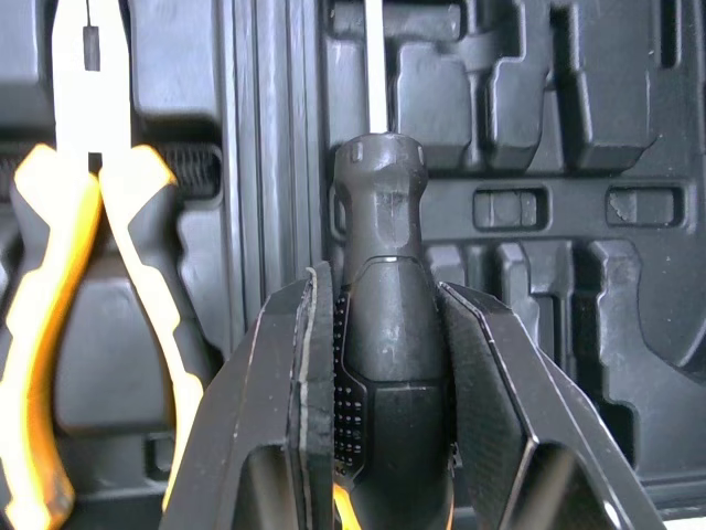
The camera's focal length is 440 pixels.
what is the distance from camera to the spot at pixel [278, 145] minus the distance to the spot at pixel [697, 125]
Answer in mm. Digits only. -26
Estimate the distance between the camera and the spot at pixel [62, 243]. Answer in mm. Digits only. 103
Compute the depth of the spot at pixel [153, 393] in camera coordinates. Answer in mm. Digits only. 106
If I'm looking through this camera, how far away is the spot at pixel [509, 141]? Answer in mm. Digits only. 120
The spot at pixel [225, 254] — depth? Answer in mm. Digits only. 112
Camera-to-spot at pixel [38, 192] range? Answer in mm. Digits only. 103
